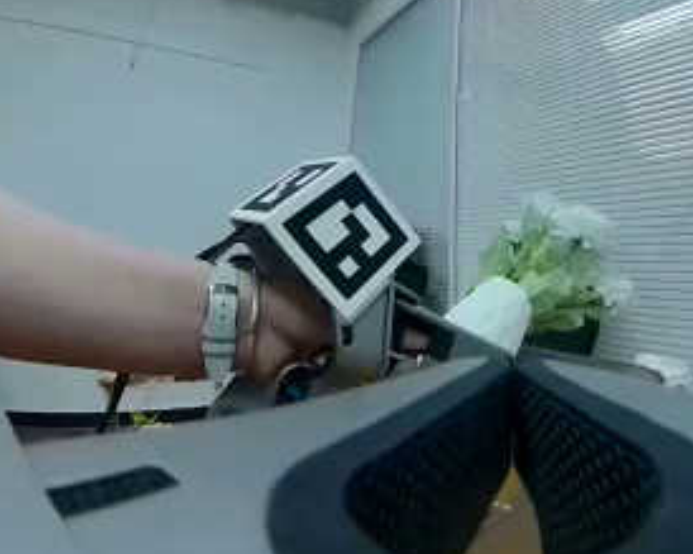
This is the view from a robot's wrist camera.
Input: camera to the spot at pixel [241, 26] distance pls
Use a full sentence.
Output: The scene depth at the spot at pixel [241, 26] is 2222 millimetres.
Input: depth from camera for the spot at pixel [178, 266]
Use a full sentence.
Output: By my estimate, the spot at pixel [178, 266] is 220 millimetres from the camera.
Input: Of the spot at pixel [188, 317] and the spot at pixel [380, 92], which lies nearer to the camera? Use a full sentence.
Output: In the depth comparison of the spot at pixel [188, 317] and the spot at pixel [380, 92], the closer one is the spot at pixel [188, 317].
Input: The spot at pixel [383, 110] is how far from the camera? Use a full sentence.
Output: Along the camera's viewing axis, the spot at pixel [383, 110] is 1913 millimetres out.
